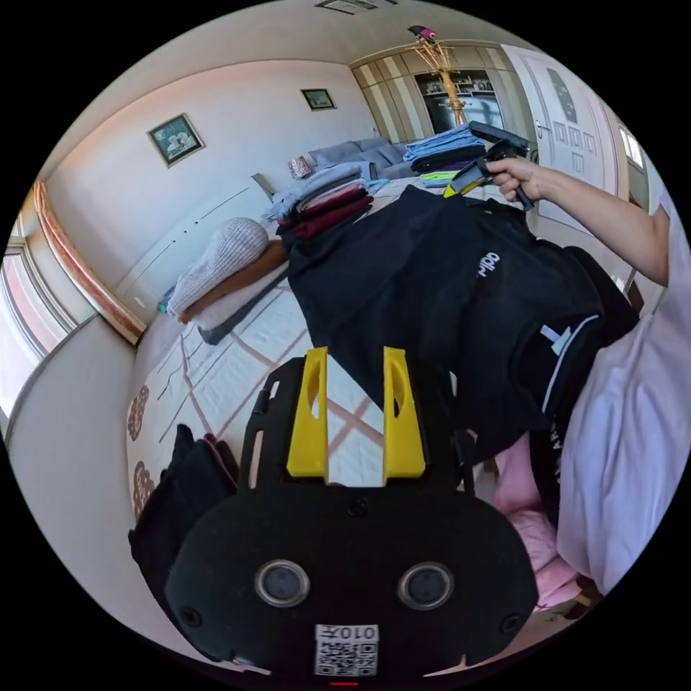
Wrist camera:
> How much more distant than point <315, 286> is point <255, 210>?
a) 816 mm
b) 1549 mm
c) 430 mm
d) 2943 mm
b
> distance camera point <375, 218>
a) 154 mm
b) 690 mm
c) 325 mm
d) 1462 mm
b
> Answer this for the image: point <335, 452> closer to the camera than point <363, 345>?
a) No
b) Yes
b
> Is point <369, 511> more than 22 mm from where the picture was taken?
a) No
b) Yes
b
